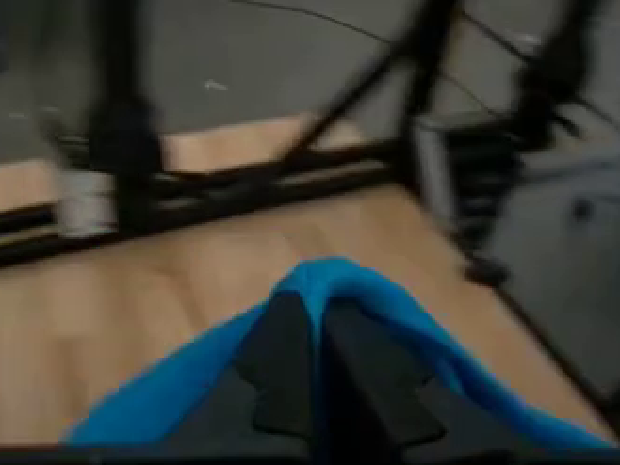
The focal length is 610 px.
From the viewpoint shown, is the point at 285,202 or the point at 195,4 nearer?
the point at 285,202

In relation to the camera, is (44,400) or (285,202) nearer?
(44,400)

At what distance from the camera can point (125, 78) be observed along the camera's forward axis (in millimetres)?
592

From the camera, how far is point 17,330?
0.601 m

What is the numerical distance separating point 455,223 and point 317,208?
17.8cm

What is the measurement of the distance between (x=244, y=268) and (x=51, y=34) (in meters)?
2.634

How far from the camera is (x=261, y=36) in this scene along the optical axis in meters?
3.040

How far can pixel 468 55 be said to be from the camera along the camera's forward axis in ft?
10.230

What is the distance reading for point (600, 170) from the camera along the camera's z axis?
2474 mm

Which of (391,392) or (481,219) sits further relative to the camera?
(481,219)

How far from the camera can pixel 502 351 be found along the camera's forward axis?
0.662m

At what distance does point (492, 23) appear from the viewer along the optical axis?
11.173 ft

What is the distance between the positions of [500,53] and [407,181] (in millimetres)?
2613

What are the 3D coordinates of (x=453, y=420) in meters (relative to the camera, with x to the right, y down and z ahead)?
(0.015, 0.020, 0.065)

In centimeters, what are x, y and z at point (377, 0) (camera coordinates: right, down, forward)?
(37.8, -130.9, 343.9)

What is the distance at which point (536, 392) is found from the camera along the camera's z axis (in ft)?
2.058

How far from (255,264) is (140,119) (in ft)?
0.692

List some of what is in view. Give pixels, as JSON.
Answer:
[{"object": "blue garment", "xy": [317, 275]}]
